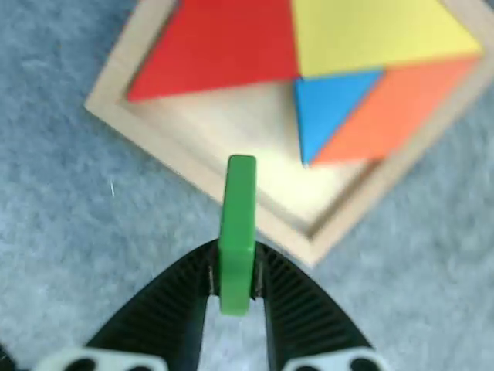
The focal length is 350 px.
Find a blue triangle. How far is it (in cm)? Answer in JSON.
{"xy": [328, 104], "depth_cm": 13.6}
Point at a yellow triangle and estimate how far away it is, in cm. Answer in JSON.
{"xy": [370, 32], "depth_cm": 12.6}
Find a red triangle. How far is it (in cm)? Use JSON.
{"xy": [220, 46], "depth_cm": 12.8}
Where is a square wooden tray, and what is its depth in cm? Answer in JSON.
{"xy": [140, 127], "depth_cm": 14.3}
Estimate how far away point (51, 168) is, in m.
0.155
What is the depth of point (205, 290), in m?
0.105
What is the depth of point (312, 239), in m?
0.162
